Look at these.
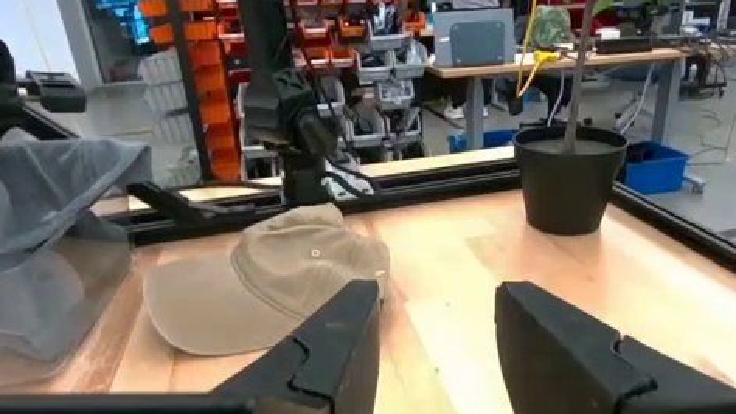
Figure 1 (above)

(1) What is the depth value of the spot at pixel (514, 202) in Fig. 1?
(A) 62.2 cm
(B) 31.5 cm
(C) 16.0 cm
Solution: (A) 62.2 cm
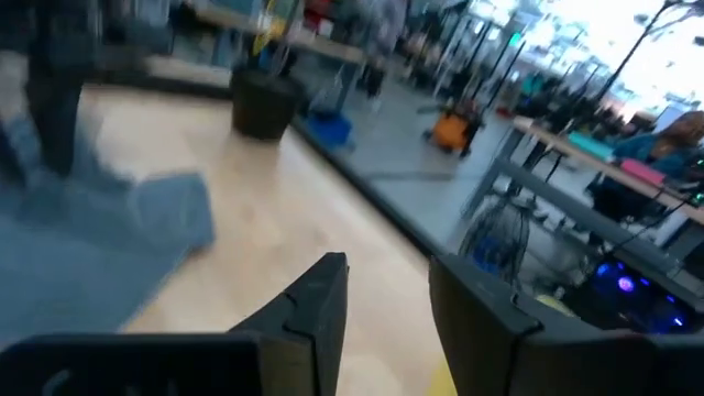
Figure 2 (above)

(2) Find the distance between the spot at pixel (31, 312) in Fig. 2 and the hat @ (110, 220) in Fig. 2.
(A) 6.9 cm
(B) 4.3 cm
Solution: (A) 6.9 cm
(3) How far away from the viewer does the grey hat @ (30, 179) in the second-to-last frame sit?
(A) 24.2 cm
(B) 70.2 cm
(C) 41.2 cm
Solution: (C) 41.2 cm
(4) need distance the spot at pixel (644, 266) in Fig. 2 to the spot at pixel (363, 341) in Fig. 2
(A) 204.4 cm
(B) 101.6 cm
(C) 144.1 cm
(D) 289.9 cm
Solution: (A) 204.4 cm
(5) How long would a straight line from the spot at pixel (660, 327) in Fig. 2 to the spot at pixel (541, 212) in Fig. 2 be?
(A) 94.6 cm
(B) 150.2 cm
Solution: (A) 94.6 cm
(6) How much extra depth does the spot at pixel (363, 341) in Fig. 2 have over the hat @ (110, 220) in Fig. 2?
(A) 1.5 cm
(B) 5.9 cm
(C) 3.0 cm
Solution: (B) 5.9 cm
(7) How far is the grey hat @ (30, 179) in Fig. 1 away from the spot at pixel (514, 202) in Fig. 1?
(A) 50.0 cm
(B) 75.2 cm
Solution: (A) 50.0 cm
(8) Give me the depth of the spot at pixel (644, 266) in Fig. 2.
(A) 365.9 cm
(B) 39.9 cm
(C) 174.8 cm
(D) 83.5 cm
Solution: (C) 174.8 cm
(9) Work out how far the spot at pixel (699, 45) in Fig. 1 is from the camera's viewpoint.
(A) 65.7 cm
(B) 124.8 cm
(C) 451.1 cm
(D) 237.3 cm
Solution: (D) 237.3 cm
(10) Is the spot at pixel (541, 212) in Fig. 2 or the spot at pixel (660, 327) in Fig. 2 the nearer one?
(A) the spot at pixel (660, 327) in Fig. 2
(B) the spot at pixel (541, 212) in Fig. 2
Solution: (A) the spot at pixel (660, 327) in Fig. 2
